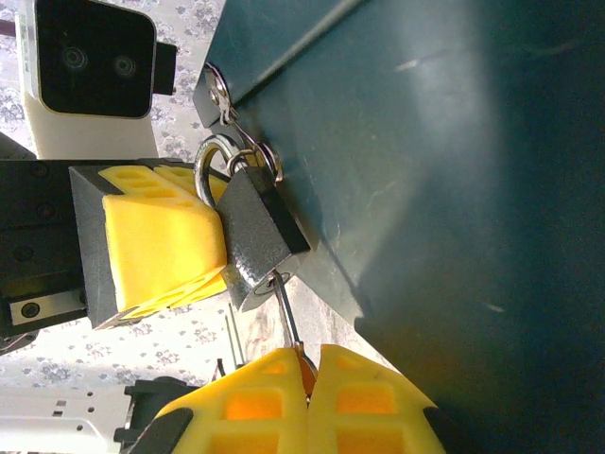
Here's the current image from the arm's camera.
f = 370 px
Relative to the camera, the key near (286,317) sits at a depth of 10 centimetres.
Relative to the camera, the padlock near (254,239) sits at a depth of 10 centimetres.
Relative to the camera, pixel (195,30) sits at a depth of 62 centimetres.
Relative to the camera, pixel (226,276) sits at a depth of 11 centimetres.
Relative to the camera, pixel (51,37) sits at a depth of 13 centimetres.
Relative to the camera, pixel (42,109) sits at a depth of 14 centimetres.
